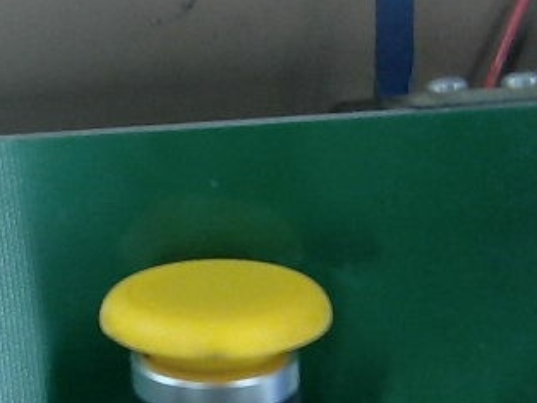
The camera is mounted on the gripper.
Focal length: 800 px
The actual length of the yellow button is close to 0.04 m.
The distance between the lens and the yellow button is 0.14 m.
